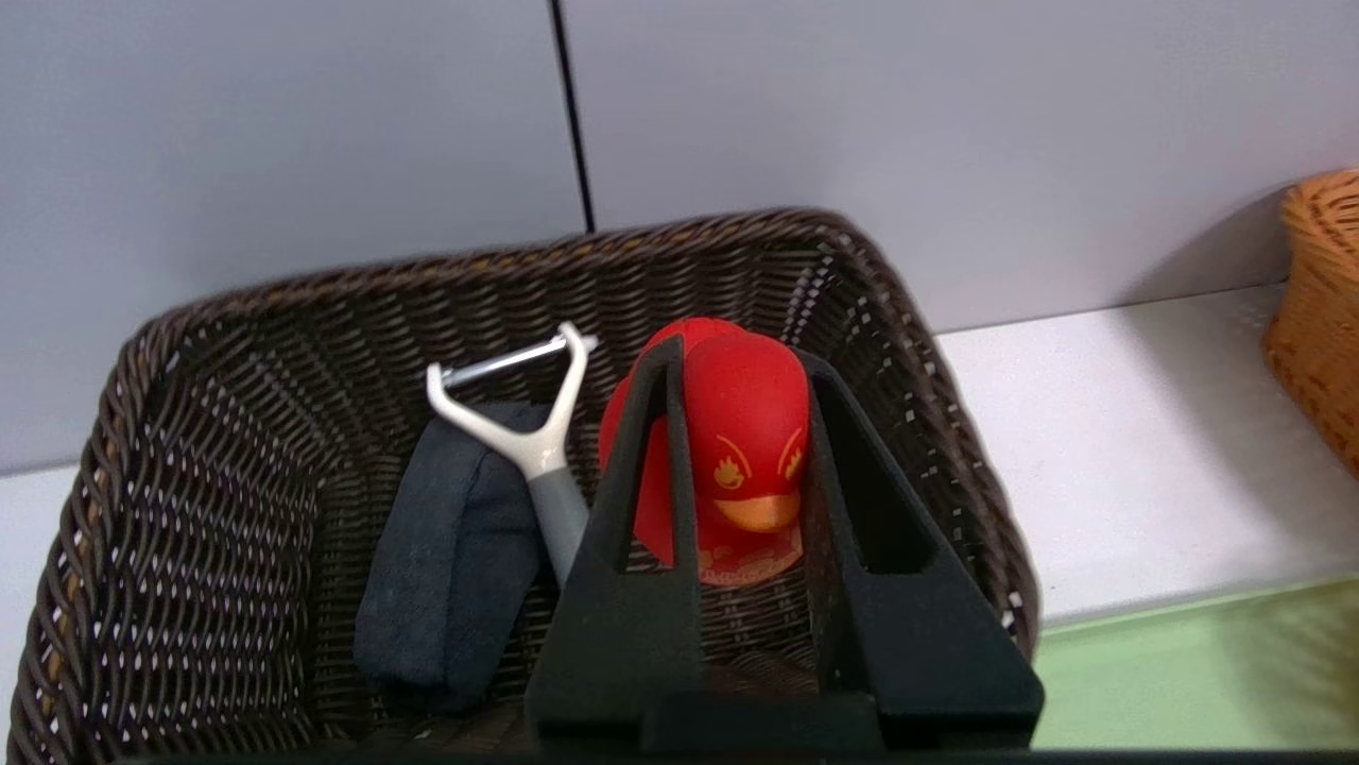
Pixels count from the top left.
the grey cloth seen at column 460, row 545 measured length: 9.8 centimeters
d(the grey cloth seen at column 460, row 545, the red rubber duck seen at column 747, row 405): 19.0 centimeters
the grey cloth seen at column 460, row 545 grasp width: 5.8 centimeters
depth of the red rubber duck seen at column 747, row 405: 9.7 centimeters
